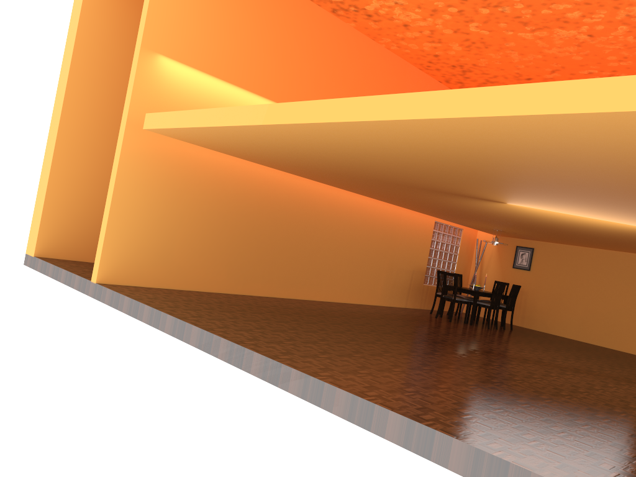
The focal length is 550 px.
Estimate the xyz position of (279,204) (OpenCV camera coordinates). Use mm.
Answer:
(-538, -477, 7760)

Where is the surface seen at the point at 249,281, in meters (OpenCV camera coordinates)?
(-0.94, 0.59, 7.55)

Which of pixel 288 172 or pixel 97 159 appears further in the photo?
pixel 97 159

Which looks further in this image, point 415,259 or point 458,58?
point 415,259

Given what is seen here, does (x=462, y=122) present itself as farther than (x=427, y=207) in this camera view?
No

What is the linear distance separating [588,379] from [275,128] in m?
4.13

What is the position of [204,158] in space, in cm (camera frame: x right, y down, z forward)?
(-140, -99, 681)

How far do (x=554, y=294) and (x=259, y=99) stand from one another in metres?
6.79

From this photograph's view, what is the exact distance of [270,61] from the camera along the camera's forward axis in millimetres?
7340

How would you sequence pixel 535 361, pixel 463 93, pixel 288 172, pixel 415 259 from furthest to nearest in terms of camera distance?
pixel 415 259
pixel 288 172
pixel 535 361
pixel 463 93

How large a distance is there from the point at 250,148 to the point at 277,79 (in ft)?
7.06

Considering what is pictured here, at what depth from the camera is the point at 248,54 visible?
23.2 feet

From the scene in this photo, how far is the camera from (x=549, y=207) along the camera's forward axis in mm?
5986

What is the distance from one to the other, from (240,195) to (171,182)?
1.03 metres

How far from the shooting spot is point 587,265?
10.1 meters

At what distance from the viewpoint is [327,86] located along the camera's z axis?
26.6 ft

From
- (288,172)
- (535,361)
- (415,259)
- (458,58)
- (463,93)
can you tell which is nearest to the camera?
(463,93)

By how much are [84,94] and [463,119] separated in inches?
246

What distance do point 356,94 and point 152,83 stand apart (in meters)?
3.45

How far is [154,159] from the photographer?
635 centimetres

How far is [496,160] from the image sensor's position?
160 inches

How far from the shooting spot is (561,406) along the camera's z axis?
13.6ft

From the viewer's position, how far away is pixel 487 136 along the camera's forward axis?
3430 millimetres
